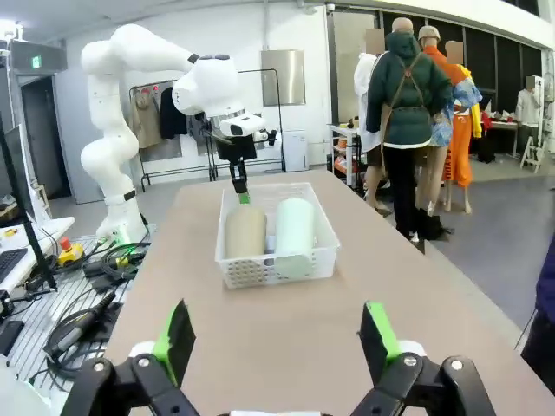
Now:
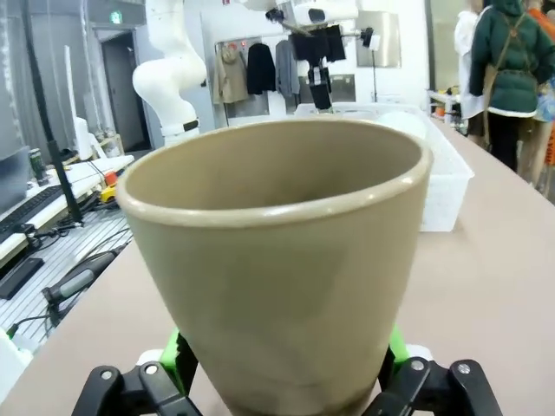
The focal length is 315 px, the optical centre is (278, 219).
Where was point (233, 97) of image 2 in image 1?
[147, 142]
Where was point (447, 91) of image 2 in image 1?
[349, 124]
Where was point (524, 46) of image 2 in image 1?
[418, 84]
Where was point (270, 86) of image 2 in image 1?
[181, 129]
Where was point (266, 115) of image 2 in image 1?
[179, 158]
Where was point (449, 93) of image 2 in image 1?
[350, 126]
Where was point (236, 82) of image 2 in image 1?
[149, 127]
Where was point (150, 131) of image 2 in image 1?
[70, 179]
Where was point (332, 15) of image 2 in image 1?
[247, 129]
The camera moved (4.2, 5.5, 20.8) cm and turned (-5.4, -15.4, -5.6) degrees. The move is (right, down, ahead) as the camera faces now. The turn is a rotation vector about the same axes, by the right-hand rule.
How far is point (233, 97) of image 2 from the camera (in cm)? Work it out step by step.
Match in image 1: (147, 142)
Lens distortion: too large to triangulate
Estimated depth ≈ 370.1 cm
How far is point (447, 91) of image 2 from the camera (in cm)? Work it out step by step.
Match in image 1: (349, 124)
Lens distortion: too large to triangulate
Estimated depth ≈ 259.6 cm
